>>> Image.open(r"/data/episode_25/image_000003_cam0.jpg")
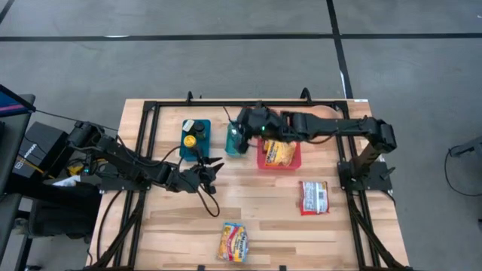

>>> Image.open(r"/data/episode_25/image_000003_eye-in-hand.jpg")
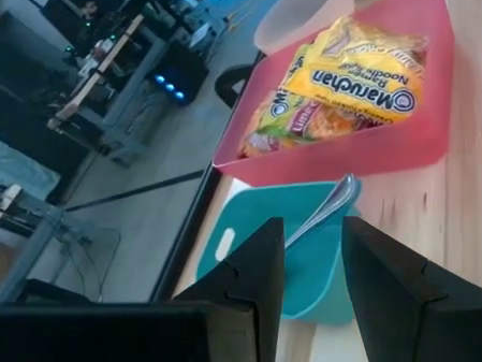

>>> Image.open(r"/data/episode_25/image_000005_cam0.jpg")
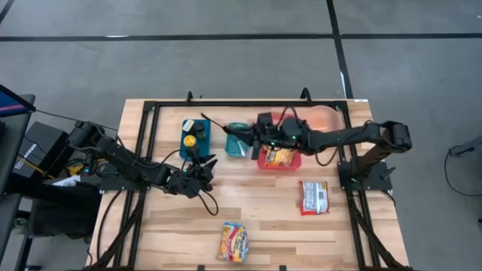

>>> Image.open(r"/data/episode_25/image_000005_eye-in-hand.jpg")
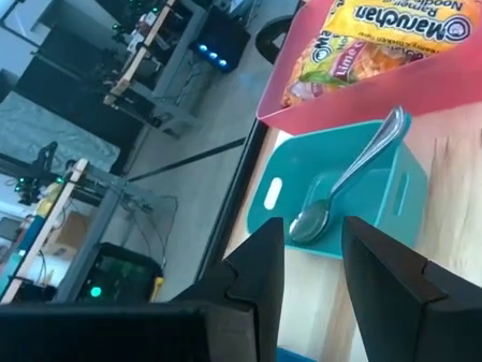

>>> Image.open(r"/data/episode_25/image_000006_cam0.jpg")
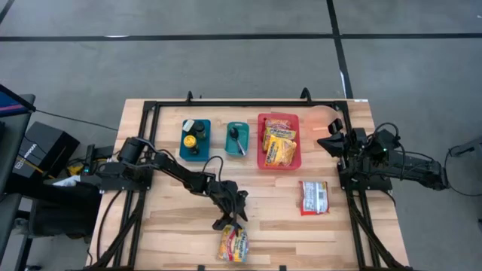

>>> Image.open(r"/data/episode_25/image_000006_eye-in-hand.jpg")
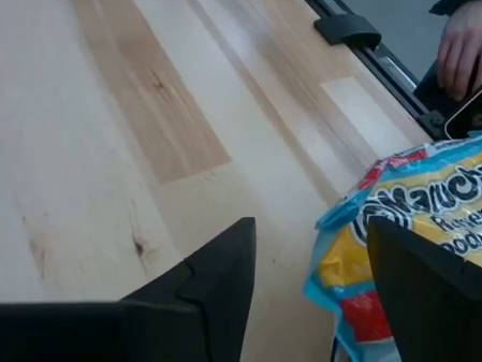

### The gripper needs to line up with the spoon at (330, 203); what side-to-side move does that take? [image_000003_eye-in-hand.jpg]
right: 0.021 m

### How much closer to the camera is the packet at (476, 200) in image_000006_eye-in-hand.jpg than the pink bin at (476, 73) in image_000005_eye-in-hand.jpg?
0.096 m

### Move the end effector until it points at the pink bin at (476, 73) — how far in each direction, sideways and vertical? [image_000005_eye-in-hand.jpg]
right: 0.125 m; up: 0.038 m

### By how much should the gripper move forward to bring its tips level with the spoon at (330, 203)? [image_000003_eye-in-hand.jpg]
roughly 0.130 m

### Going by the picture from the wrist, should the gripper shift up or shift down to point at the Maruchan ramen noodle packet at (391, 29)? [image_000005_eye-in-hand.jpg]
up

